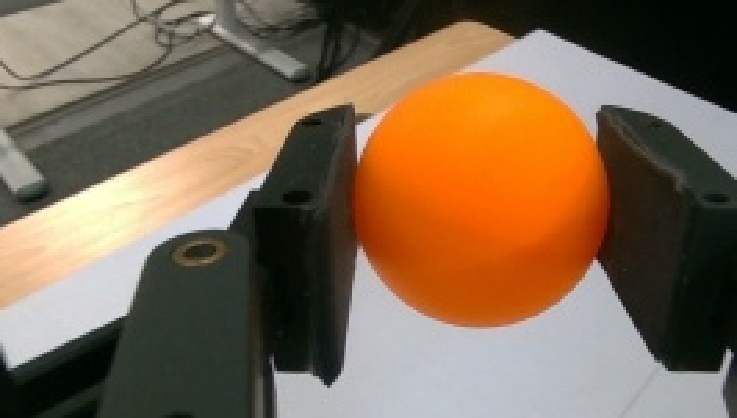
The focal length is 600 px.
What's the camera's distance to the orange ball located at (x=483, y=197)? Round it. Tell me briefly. The orange ball located at (x=483, y=197) is at a depth of 3in.
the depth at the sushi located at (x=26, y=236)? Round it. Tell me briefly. The camera can't see the sushi from here.
